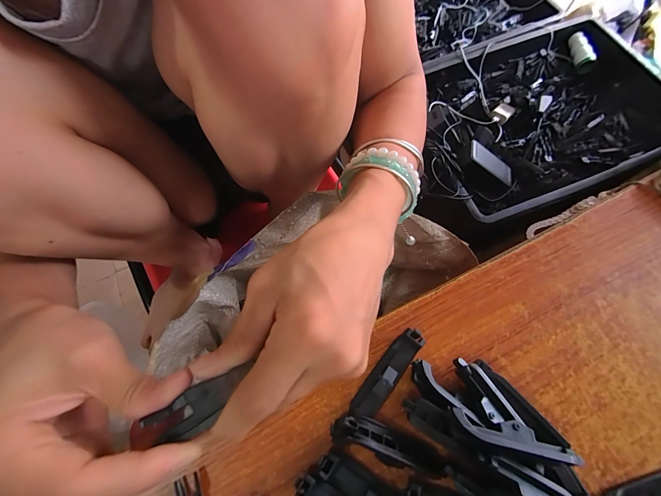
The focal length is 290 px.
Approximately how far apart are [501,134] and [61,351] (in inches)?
32.68

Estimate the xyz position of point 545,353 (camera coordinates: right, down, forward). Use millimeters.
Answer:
(159, 78, 217)

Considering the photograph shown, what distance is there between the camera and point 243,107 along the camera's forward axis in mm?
162

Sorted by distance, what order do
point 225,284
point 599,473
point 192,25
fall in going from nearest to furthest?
point 192,25, point 599,473, point 225,284

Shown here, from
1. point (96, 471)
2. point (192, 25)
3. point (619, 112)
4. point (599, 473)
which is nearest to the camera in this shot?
point (96, 471)

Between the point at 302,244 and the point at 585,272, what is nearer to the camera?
the point at 302,244

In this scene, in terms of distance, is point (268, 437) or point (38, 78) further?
point (268, 437)

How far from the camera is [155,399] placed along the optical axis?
12.9 cm

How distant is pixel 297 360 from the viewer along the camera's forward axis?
0.377 feet

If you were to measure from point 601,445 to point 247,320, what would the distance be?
0.817 ft

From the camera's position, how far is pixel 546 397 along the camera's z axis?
207 mm

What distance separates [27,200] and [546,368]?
342 mm

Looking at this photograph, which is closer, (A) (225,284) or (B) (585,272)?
(B) (585,272)

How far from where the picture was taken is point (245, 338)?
0.457 feet

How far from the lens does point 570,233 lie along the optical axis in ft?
0.818

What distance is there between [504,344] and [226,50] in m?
0.256

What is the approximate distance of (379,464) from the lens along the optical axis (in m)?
0.192

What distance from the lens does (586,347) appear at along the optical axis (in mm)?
218

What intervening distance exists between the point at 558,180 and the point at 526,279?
0.562 metres

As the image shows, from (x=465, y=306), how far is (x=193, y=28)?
0.799ft

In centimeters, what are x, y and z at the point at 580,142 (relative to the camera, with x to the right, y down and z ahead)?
(57.9, -24.4, 68.7)

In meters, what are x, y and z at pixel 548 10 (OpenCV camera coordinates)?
(0.569, -0.619, 0.779)

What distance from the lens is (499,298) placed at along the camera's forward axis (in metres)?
0.232
